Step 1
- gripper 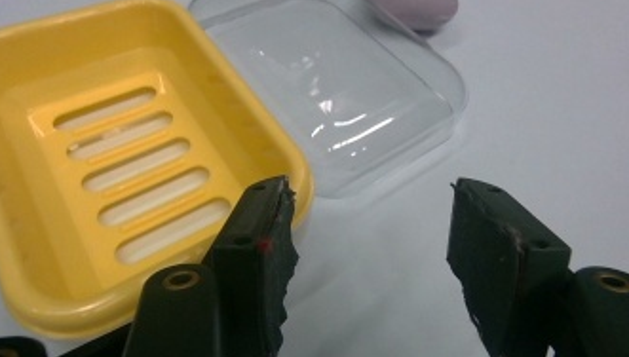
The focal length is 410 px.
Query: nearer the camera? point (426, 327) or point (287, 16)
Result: point (426, 327)
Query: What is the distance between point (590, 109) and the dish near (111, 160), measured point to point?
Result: roughly 0.240 m
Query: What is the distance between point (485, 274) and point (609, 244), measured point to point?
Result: roughly 0.129 m
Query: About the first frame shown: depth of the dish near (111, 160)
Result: roughly 0.168 m
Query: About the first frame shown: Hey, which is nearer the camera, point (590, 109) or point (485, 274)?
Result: point (485, 274)
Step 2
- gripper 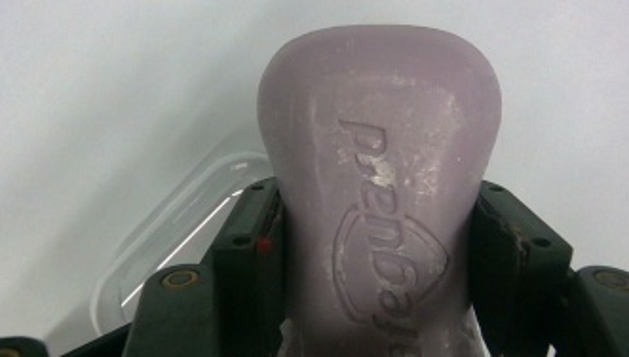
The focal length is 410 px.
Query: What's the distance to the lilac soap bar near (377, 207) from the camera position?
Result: roughly 0.066 m
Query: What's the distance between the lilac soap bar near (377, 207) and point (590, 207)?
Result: roughly 0.136 m
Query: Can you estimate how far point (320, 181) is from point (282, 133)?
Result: roughly 0.011 m
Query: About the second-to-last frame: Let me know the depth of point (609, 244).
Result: roughly 0.172 m
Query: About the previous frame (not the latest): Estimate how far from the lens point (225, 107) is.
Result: roughly 0.169 m
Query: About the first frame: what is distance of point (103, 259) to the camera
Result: roughly 0.147 m
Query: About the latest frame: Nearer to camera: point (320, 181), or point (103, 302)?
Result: point (320, 181)
